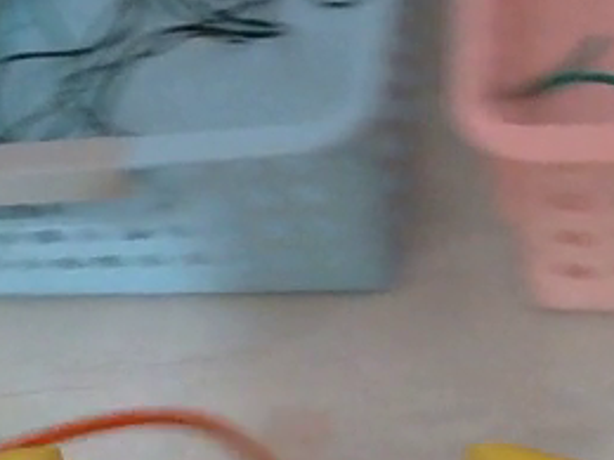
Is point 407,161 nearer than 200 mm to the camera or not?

Nope.

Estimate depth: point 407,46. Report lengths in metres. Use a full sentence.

Point 407,46 sits 0.308 m from the camera.

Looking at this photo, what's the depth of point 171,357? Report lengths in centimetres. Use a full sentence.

Point 171,357 lies at roughly 29.7 cm from the camera.

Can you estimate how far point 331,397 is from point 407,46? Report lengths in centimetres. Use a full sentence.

Between point 407,46 and point 331,397, the distance is 11.7 cm.

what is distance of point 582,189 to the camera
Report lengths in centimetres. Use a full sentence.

Seen from the camera, point 582,189 lies at a depth of 21.8 cm.

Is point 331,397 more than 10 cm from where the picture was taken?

Yep.

